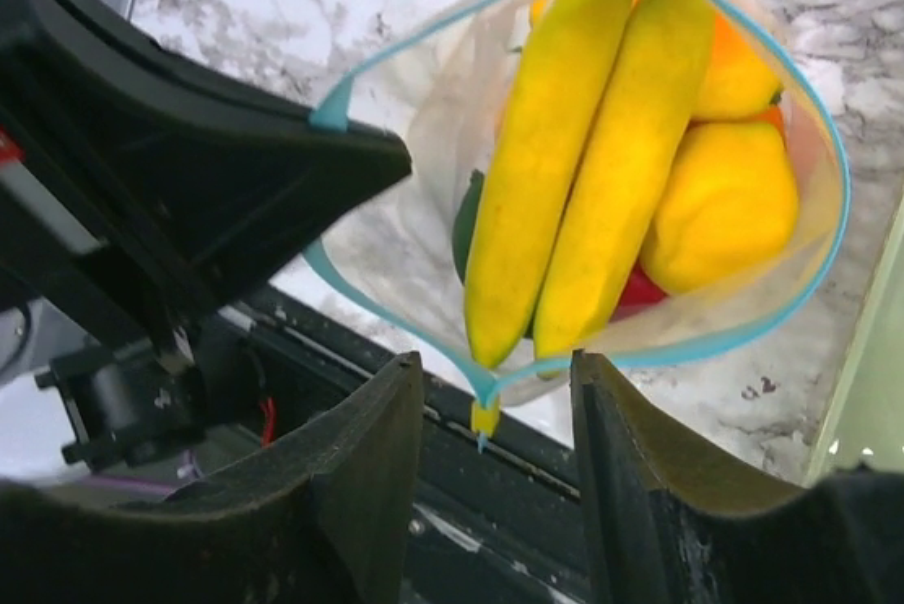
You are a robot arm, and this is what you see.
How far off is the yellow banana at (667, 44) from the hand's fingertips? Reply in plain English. I'd put it at 15.0 cm.
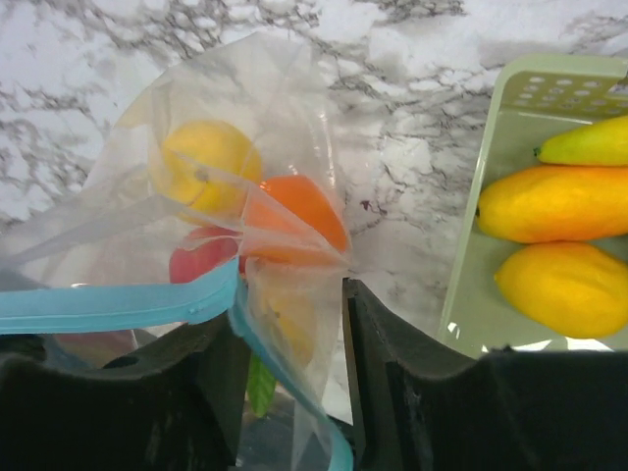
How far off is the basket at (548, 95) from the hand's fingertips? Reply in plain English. I'd put it at 22.4 cm.
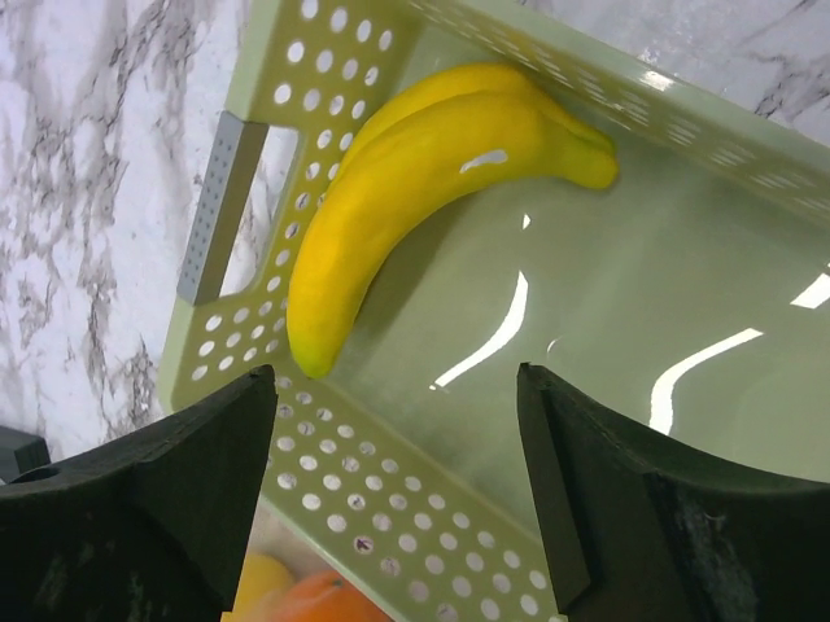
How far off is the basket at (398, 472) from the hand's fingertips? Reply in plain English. I'd put it at 12.7 cm.
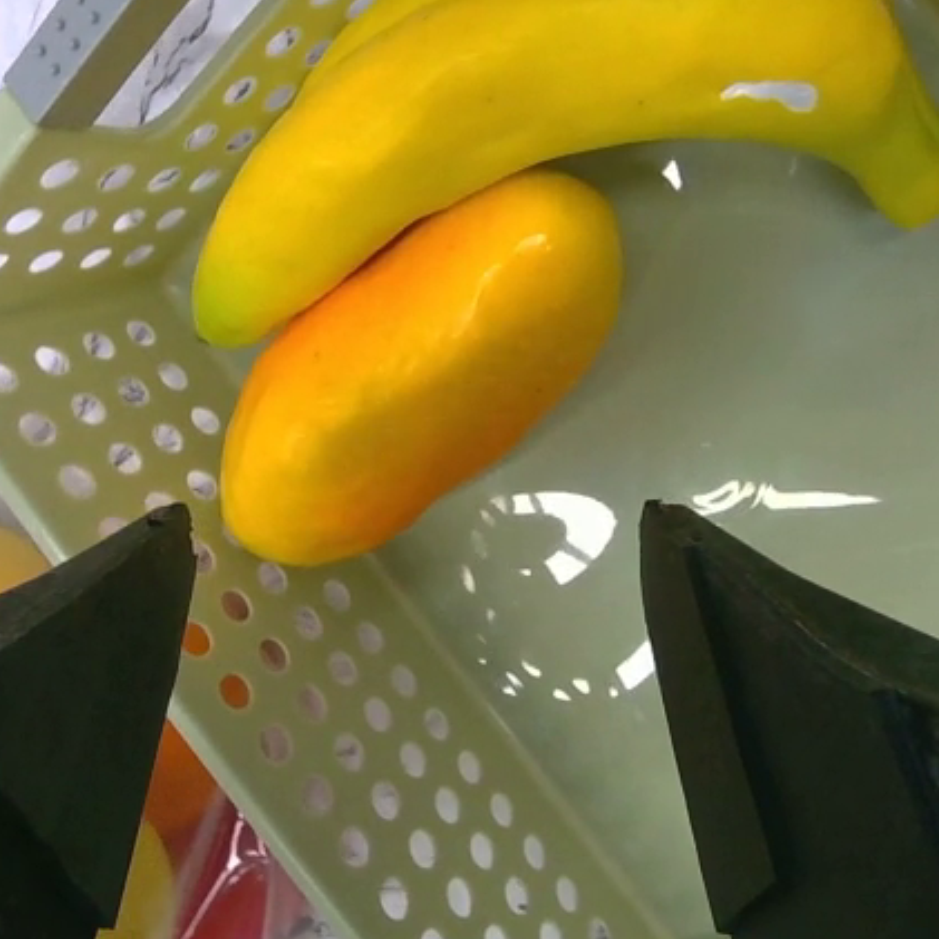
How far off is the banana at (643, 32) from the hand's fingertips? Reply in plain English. I'd put it at 8.8 cm.
